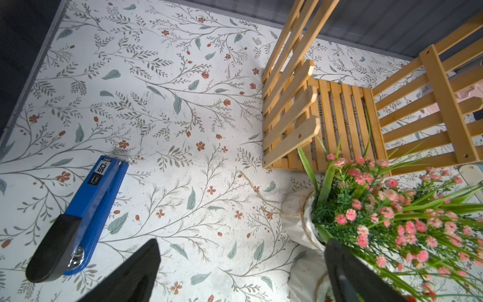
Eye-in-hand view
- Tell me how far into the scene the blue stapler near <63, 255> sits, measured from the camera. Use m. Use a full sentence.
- The range from the camera to the blue stapler near <63, 255> is 0.192 m.
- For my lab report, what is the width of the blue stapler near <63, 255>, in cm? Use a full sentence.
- From the image, the width of the blue stapler near <63, 255> is estimated at 5.7 cm.
